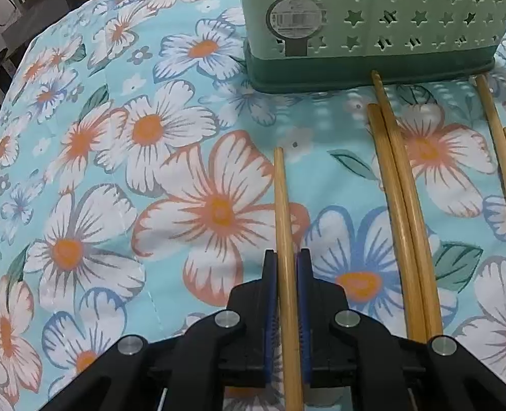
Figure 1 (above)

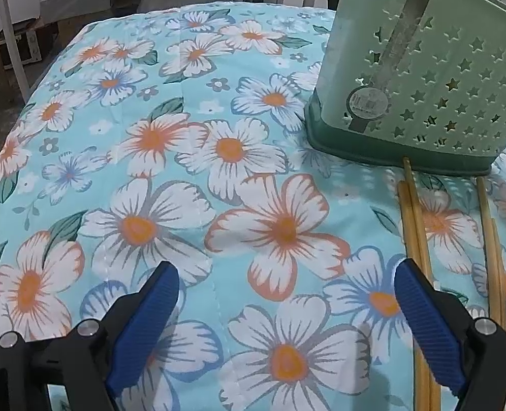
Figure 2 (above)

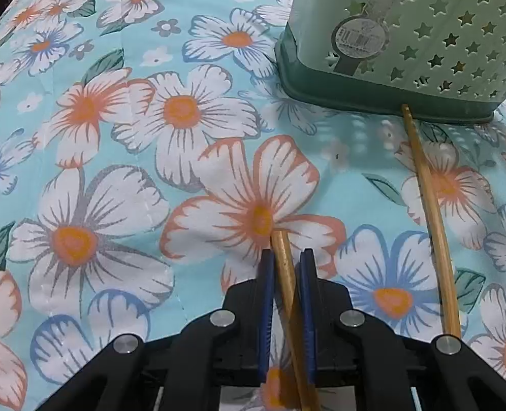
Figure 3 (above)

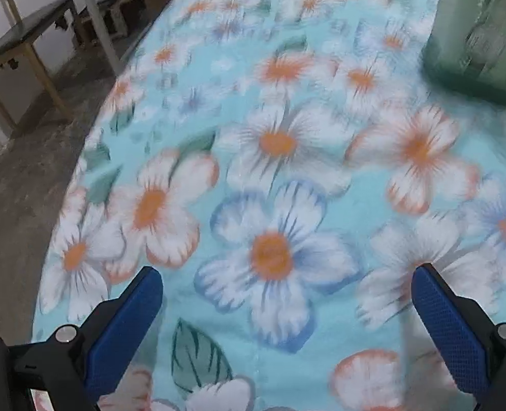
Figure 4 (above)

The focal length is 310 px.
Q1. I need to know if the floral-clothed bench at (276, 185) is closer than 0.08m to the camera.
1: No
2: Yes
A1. 1

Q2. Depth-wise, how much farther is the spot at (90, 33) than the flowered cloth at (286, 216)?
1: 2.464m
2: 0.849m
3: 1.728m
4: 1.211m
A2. 4

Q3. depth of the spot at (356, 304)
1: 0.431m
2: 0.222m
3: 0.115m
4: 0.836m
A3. 3

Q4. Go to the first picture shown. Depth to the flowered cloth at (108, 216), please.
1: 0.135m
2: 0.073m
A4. 1

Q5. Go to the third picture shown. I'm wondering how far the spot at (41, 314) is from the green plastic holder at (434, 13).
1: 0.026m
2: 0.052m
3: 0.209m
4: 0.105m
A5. 3

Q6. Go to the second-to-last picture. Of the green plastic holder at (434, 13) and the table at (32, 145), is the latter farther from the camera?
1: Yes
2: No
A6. 1

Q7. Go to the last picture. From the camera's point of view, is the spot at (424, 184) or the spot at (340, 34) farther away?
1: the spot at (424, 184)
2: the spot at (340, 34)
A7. 2

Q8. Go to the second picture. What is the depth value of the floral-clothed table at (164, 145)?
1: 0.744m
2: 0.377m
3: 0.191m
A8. 3

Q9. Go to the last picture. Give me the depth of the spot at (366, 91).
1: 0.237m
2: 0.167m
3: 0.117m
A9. 2

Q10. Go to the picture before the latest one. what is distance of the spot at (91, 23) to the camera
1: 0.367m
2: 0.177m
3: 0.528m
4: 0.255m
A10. 2

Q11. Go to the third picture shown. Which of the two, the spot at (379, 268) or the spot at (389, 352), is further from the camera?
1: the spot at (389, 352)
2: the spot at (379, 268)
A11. 2

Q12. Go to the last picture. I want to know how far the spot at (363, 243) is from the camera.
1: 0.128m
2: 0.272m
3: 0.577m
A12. 1

